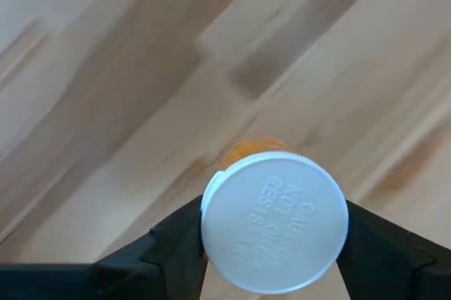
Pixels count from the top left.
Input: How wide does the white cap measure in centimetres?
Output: 4.5
